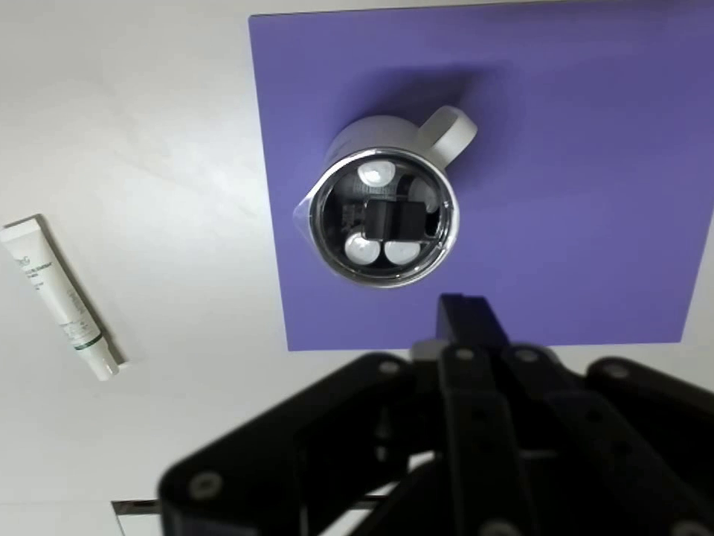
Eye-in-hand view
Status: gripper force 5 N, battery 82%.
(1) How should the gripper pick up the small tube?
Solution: Grip it gently around the middle so that its contents aren't squeezed out.
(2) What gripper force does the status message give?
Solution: 5 N
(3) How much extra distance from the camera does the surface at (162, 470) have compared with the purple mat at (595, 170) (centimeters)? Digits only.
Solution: 14.4
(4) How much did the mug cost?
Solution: I can't tell its price from the photo.
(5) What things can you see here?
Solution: I can see a mug with a clear lid, a purple mat, a white tube, a pale surface and parts of a black gripper.
